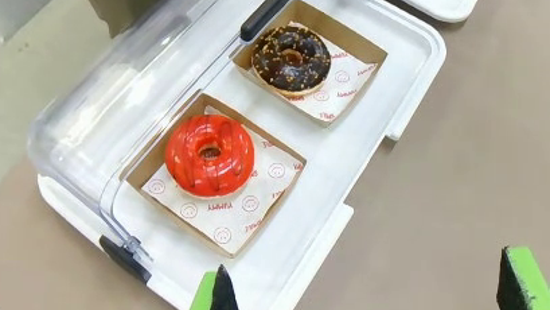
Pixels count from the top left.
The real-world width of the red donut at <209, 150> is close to 90 millimeters.
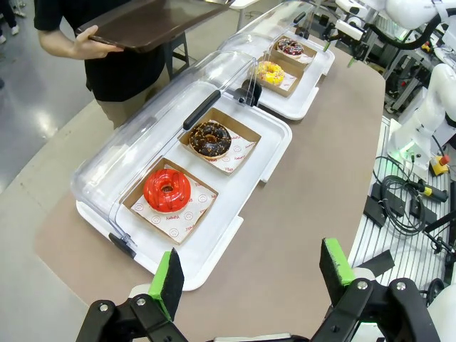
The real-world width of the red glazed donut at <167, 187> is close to 91 millimeters.
